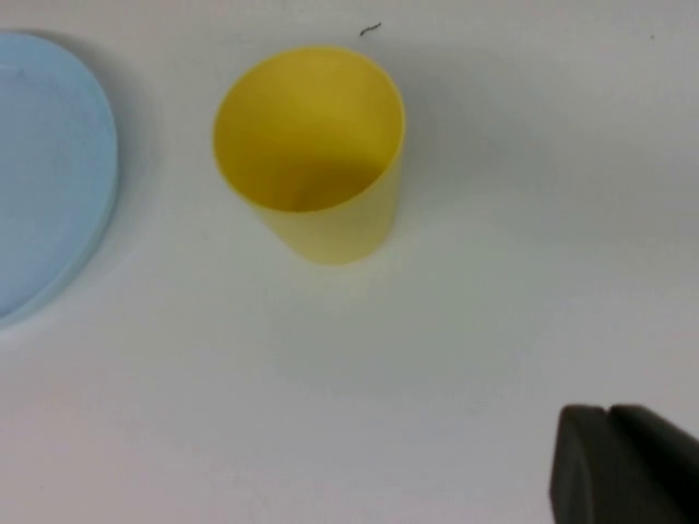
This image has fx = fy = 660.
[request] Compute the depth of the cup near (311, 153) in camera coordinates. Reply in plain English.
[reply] In this image, the depth of the cup near (311, 153) is roughly 33.0 centimeters.
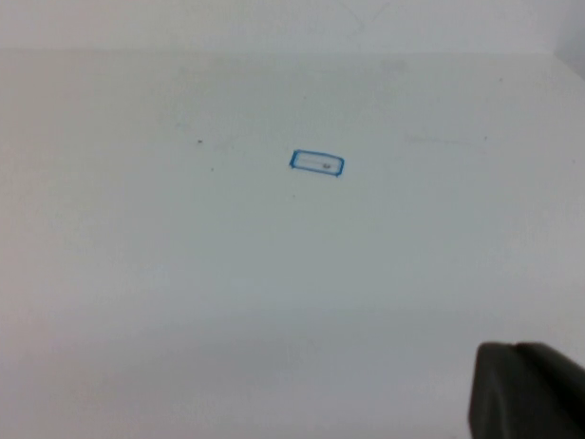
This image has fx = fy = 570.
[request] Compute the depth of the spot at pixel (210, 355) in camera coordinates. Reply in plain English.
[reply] In this image, the depth of the spot at pixel (210, 355) is roughly 28.9 centimeters.
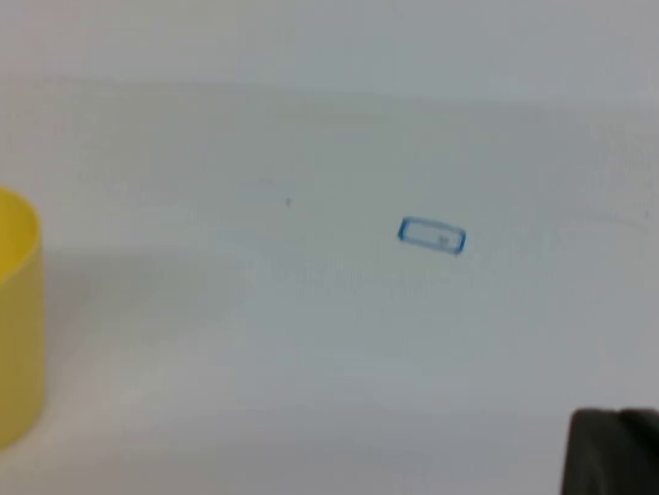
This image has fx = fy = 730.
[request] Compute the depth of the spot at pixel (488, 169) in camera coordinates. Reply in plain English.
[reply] In this image, the depth of the spot at pixel (488, 169) is roughly 50.8 centimeters.
